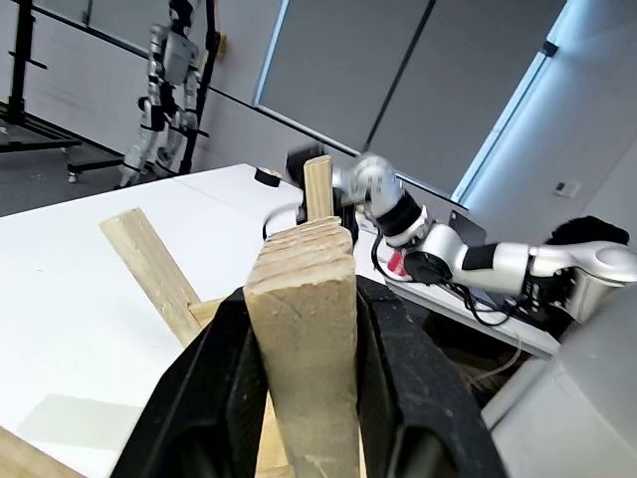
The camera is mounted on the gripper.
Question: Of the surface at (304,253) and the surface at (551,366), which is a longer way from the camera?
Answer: the surface at (551,366)

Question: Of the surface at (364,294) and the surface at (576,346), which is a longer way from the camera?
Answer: the surface at (576,346)

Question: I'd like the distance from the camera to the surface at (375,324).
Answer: about 67 millimeters

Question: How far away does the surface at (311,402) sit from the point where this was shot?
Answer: about 79 millimeters

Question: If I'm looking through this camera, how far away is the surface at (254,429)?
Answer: about 69 millimeters

